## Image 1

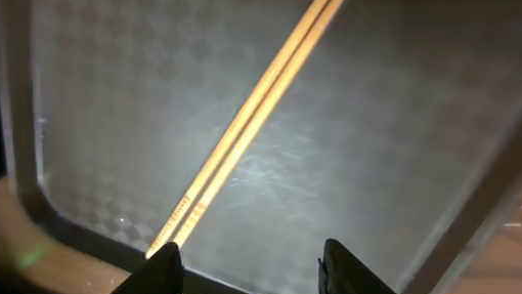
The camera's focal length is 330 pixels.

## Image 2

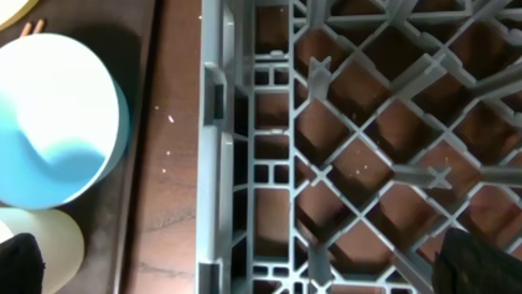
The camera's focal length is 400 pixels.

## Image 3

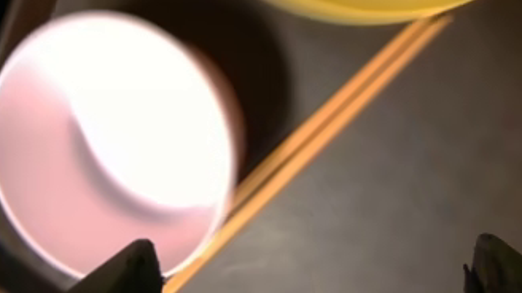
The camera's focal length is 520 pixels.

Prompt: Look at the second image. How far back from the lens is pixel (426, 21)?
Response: 27 centimeters

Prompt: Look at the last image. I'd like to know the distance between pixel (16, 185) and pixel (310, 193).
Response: 14 centimeters

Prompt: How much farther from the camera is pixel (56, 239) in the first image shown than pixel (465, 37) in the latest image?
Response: 4 centimeters

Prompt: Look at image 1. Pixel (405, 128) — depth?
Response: 18 centimeters

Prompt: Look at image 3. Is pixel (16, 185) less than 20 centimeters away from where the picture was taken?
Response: no

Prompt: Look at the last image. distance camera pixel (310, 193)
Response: 26 centimeters

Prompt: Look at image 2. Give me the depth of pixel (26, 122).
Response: 30 centimeters

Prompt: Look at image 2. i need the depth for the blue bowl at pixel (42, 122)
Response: 30 centimeters

